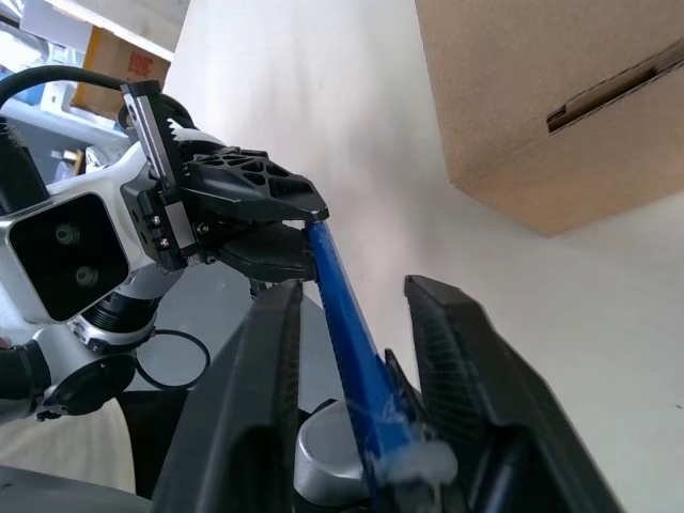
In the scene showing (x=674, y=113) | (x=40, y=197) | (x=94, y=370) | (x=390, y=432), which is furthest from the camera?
(x=94, y=370)

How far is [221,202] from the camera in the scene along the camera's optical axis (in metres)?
0.152

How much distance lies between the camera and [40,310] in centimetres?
15.2

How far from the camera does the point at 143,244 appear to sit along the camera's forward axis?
185mm

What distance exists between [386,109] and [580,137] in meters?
0.145

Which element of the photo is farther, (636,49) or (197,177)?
(197,177)

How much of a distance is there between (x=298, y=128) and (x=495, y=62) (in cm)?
20.8

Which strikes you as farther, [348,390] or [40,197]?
[40,197]

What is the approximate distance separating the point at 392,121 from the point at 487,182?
0.124m

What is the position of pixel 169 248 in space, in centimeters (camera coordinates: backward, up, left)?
(-17.6, 0.2, 6.9)

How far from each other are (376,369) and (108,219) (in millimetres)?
147

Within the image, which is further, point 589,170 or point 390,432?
point 589,170

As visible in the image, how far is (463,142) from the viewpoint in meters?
0.118

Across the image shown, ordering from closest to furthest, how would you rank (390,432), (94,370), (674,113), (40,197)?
(390,432)
(674,113)
(40,197)
(94,370)

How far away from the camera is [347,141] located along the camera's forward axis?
0.257m

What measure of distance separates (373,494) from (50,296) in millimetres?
144

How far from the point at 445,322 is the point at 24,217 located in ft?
0.499

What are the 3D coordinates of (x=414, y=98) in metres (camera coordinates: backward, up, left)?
(-0.217, 0.080, -0.041)

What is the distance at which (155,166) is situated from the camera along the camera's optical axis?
16.5cm

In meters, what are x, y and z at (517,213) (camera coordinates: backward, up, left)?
(-0.132, 0.013, -0.058)

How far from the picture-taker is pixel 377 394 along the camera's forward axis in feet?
0.237

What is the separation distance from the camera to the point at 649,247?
4.92 inches

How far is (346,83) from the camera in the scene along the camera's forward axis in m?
0.269
